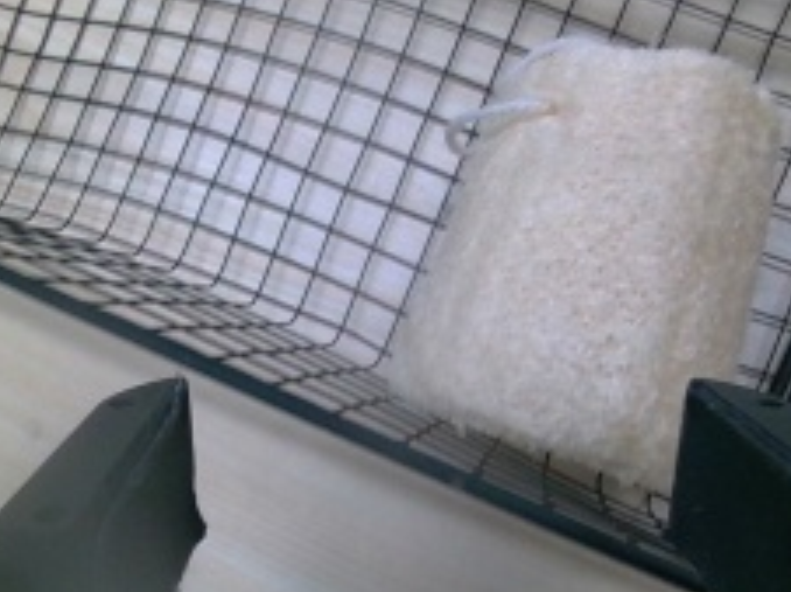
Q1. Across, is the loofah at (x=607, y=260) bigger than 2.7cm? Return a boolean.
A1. true

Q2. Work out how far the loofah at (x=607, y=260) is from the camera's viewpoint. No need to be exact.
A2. Its depth is about 5in.

